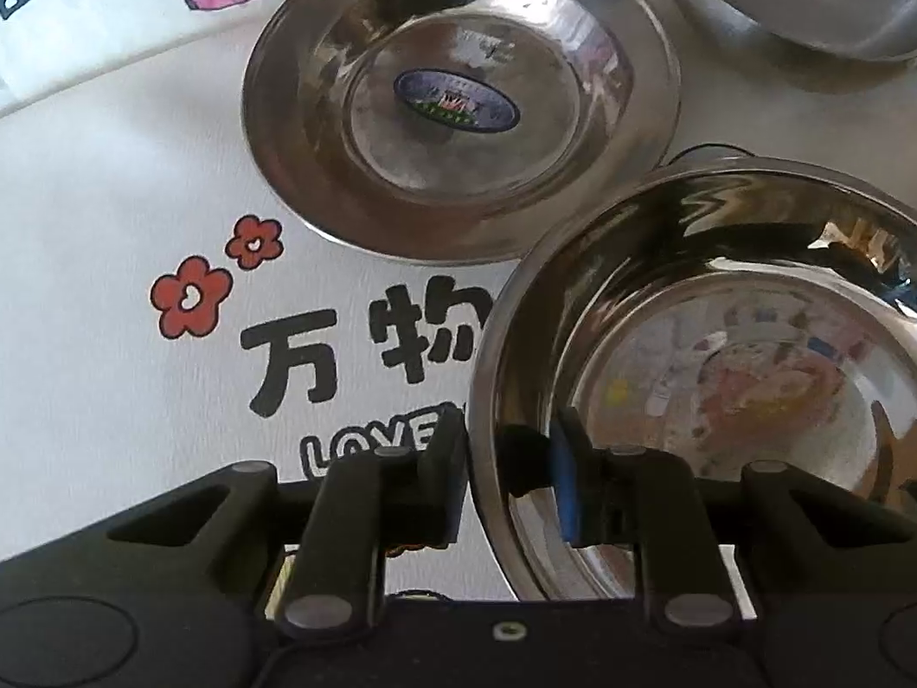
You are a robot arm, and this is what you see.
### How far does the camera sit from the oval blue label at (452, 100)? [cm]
24.9

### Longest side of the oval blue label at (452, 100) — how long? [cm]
5.3

